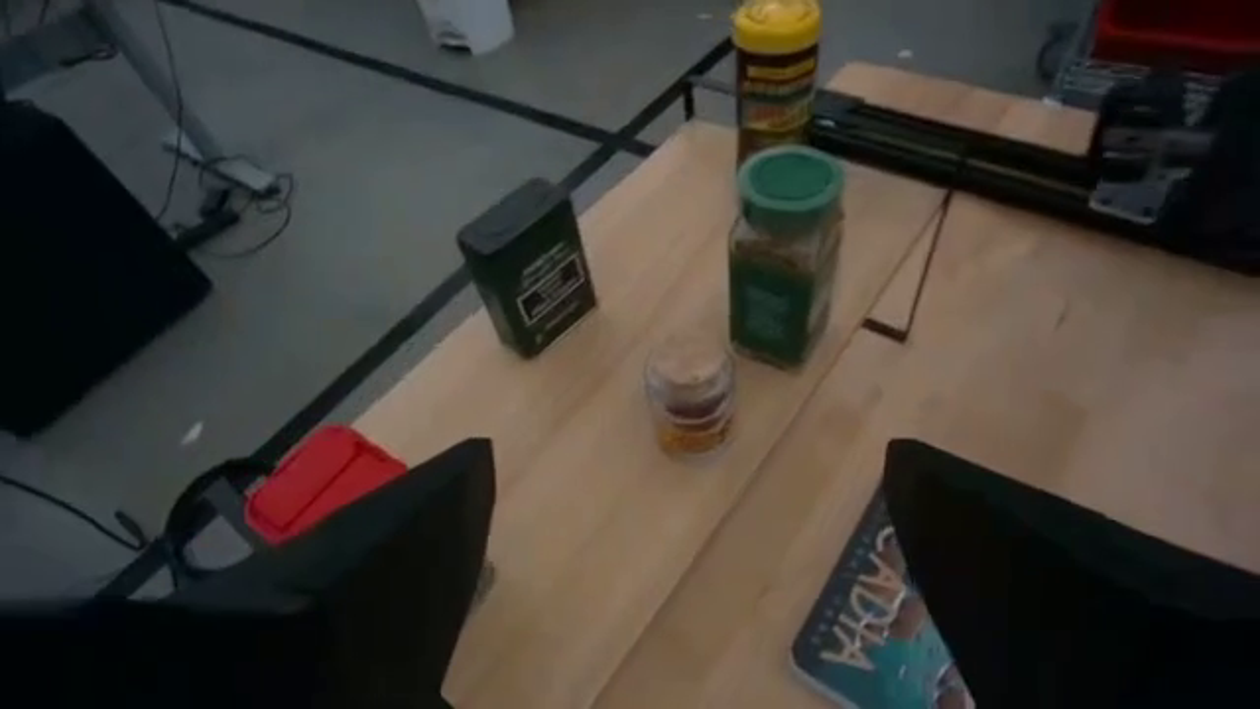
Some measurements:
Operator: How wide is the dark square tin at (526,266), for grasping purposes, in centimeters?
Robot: 5.9
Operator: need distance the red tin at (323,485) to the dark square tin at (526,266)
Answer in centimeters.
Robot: 14.1
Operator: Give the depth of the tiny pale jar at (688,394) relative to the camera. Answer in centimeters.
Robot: 27.6
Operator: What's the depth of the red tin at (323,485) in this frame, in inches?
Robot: 9.2
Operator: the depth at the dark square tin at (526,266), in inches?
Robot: 12.6
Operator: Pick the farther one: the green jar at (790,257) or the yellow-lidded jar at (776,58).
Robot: yellow-lidded jar
